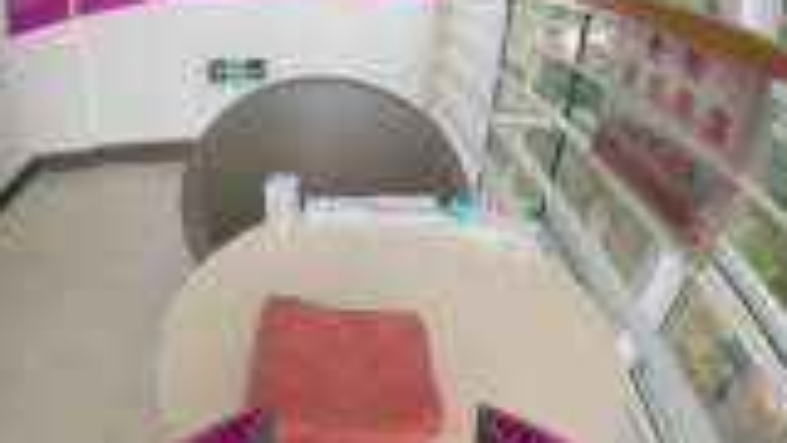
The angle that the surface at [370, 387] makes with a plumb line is 84°.
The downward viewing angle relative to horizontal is 33°.
